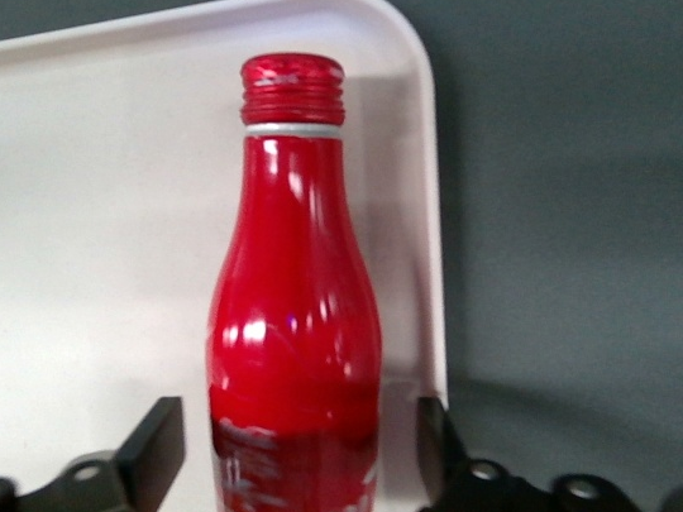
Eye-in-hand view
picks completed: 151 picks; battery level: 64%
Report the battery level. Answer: 64%
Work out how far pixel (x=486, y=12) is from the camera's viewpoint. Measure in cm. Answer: Depth: 14.9 centimetres.
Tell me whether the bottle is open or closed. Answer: The bottle is closed, with its cap on.
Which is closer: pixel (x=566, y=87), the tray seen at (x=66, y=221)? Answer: The nearer one is pixel (x=566, y=87).
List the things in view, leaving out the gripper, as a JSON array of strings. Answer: ["red bottle", "white tray", "dark grey surface"]
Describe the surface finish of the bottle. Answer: It has a smooth, glossy surface with bright reflections of light.
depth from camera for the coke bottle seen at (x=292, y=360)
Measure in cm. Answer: It's about 12.9 centimetres away.
